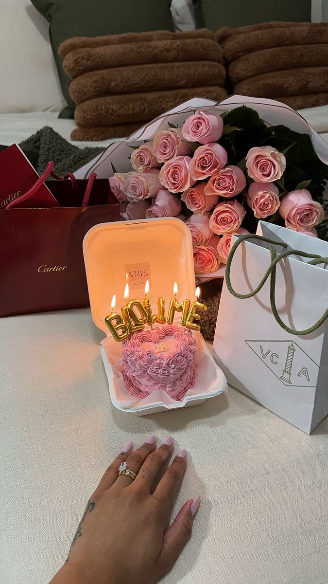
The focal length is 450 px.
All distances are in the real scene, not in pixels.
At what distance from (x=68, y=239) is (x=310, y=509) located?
2.30 feet

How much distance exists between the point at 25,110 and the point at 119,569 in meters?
2.03

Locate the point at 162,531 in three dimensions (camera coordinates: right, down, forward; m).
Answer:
(0.00, 0.32, 0.61)

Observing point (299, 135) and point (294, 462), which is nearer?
point (294, 462)

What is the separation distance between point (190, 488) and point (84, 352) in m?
0.40

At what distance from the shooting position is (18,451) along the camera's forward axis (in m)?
0.75

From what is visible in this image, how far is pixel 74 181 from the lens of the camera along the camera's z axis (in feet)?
3.57

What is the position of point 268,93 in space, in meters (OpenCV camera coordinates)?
(0.46, -0.86, 1.96)

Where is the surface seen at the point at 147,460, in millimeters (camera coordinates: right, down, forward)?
(-25, 263, 706)

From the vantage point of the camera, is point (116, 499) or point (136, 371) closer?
point (116, 499)

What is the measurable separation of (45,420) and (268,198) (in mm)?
590

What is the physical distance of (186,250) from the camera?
0.97 meters

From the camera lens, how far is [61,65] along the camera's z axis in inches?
79.4

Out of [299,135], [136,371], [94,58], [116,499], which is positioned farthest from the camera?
[94,58]

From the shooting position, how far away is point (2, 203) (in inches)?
40.3

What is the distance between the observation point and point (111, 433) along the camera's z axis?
79 cm

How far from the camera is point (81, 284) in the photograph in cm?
108

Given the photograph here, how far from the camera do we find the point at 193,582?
58 centimetres

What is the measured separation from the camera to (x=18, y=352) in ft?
3.21

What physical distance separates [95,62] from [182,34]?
1.46 feet

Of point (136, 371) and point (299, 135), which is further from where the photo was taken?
point (299, 135)

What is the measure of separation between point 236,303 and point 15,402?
1.48ft

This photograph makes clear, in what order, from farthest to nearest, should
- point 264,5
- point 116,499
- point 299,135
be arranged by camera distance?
point 264,5 > point 299,135 > point 116,499
